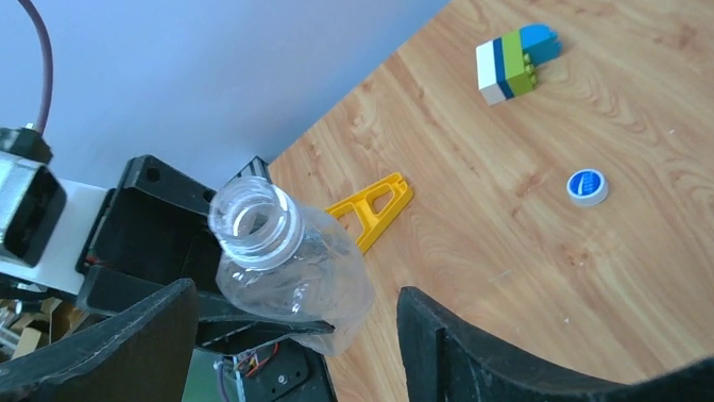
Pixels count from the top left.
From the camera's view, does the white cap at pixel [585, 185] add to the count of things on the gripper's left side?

no

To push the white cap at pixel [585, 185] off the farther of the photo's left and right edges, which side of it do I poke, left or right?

right

